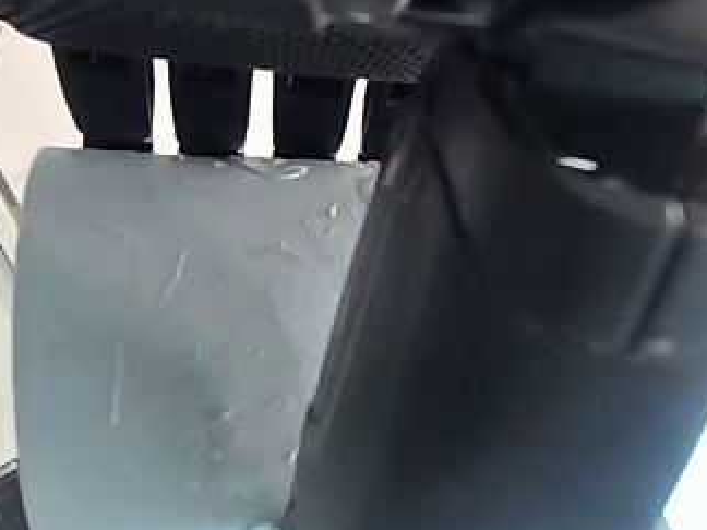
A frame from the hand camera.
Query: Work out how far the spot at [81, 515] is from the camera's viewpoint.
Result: around 0.10 m
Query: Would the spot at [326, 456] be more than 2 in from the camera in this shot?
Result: yes
